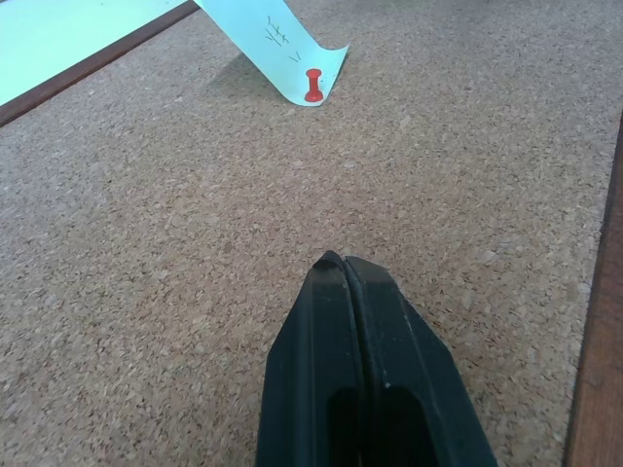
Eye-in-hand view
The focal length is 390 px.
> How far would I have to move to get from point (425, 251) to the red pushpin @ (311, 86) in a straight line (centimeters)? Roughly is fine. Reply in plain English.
I get 10 centimeters.
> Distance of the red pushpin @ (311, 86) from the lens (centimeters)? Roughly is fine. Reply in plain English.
17 centimeters or so.
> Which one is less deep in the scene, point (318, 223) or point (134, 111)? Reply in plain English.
Should be point (318, 223).
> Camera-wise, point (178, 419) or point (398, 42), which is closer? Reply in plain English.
The nearer one is point (178, 419).
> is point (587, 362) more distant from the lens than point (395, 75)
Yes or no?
No.
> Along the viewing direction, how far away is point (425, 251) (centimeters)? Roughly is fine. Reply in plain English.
Roughly 11 centimeters.
